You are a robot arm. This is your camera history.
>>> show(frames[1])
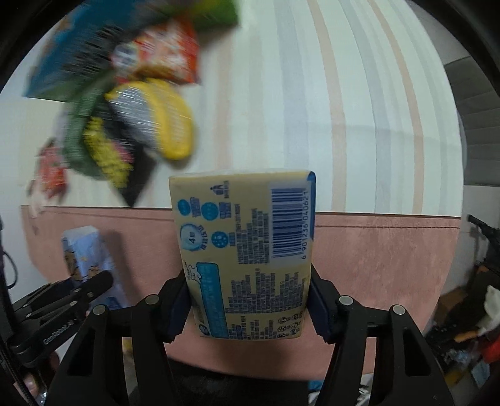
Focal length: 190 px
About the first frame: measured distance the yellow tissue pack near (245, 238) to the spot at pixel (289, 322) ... 2.2 inches.
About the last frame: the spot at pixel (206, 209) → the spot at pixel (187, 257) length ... 1.0 inches.
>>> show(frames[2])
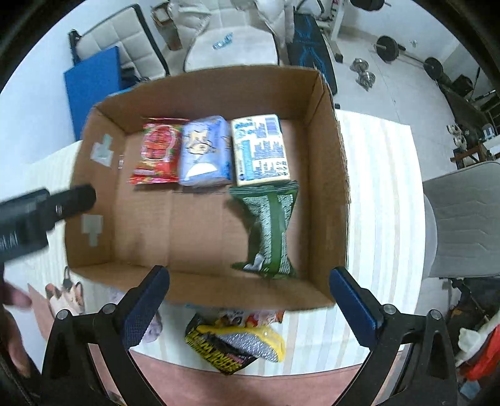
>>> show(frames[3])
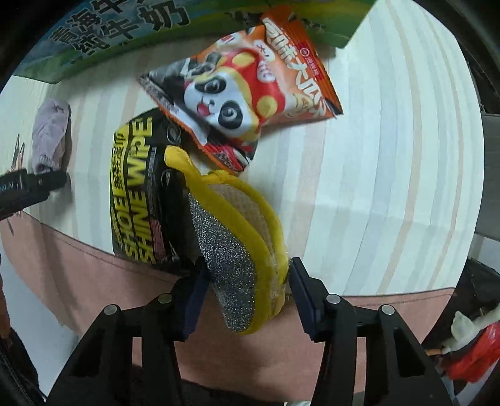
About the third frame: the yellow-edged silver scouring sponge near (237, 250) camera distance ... 3.7 inches.
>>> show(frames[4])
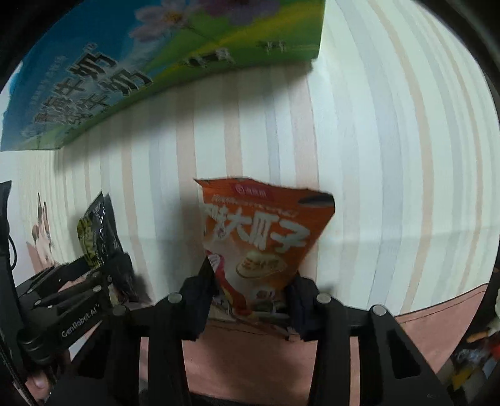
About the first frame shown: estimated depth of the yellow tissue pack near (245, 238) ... 3.1 inches.
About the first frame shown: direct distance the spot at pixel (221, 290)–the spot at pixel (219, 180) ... 2.0 inches.
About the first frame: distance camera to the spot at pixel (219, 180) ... 2.9 inches.
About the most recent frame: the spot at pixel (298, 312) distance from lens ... 2.8 inches.
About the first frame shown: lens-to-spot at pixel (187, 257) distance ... 3.3 inches.
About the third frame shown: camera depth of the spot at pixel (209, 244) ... 3.9 inches.
